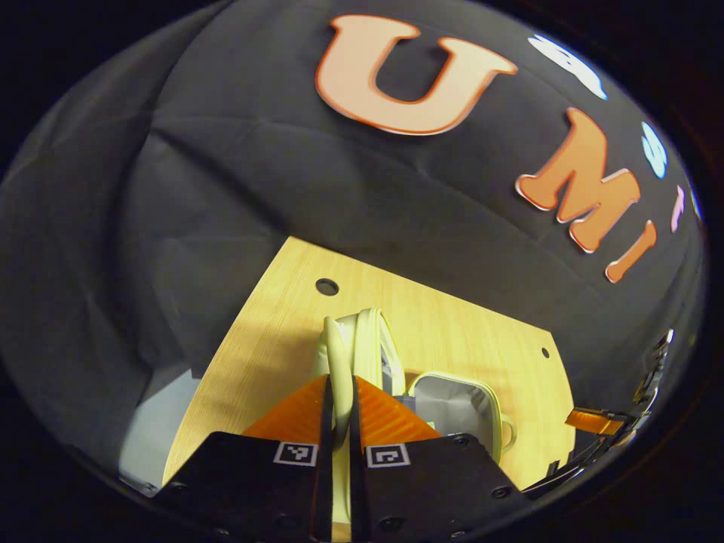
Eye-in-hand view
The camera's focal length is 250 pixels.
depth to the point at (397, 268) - 692 millimetres
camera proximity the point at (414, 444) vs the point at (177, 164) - the point at (414, 444)
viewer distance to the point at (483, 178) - 424 millimetres
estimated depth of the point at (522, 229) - 497 millimetres
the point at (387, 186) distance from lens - 501 millimetres
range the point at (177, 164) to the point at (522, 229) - 880 millimetres
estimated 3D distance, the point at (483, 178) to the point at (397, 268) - 373 millimetres
